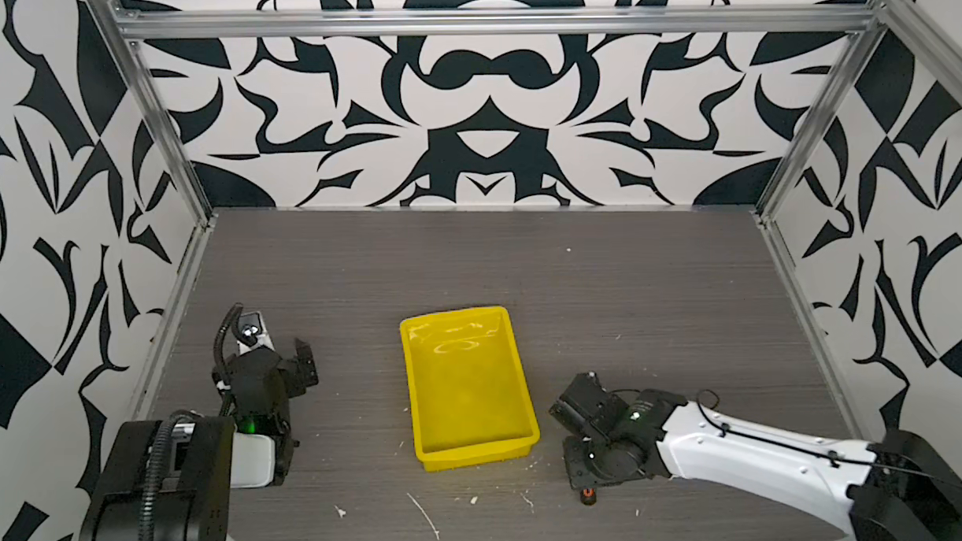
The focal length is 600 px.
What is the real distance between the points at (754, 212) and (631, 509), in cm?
73.1
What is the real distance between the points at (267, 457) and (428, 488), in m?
0.289
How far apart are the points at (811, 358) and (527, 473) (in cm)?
54.3
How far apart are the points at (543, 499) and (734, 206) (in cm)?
77.8
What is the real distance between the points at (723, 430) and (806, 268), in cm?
77.3
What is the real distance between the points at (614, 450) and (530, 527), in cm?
30.0
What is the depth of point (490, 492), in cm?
87.2
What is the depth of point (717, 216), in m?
1.241
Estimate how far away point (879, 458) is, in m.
0.471
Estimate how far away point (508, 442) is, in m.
0.851
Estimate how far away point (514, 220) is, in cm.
128.0
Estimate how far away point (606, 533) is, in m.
0.840
